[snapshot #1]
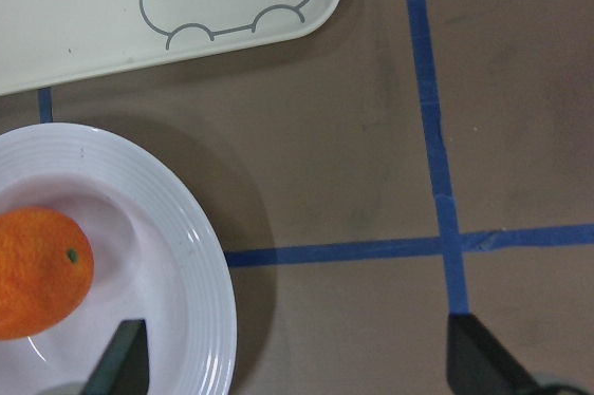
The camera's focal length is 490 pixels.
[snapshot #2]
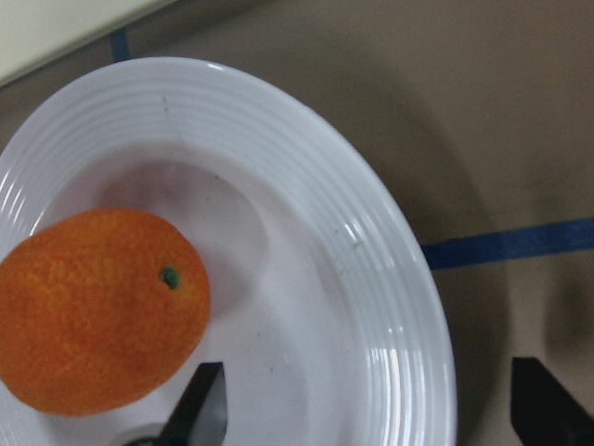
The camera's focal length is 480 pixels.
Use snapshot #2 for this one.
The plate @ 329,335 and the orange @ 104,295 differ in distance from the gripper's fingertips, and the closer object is the plate.
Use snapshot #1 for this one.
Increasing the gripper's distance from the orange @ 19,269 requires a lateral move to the right.
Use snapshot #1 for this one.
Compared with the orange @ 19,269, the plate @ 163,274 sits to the right in the photo.
